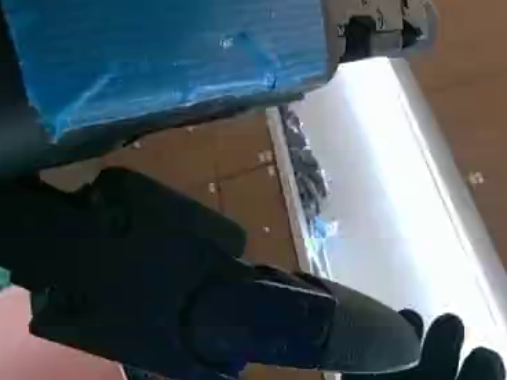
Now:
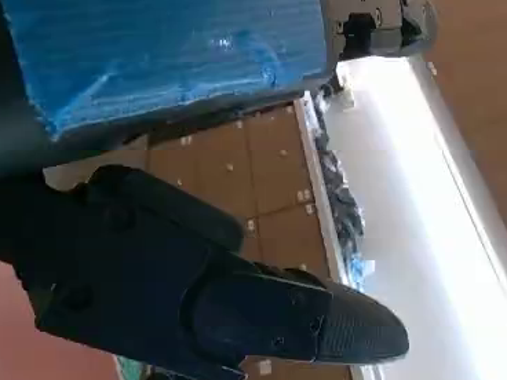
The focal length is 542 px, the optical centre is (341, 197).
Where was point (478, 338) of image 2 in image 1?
[440, 296]
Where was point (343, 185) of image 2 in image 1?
[306, 146]
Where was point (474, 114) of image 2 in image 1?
[437, 75]
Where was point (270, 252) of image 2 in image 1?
[232, 215]
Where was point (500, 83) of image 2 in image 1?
[463, 43]
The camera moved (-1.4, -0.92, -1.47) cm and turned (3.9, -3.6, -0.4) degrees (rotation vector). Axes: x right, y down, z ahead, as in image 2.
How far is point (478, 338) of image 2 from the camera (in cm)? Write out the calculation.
Match in image 1: (440, 296)
Lens distortion: small
Corrected for the turn = (440, 296) rotated by (-3.9, 3.6, 0.4) degrees = (477, 337)
Parallax in x = 477 - 478 = -1 px, too small to triangulate
Depth by eye ≈ 222.6 cm
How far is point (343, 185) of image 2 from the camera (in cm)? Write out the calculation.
Match in image 1: (306, 146)
Lens distortion: small
Corrected for the turn = (306, 146) rotated by (-3.9, 3.6, 0.4) degrees = (340, 183)
Parallax in x = 340 - 343 = -3 px, too small to triangulate
Depth by eye ≈ 271.2 cm
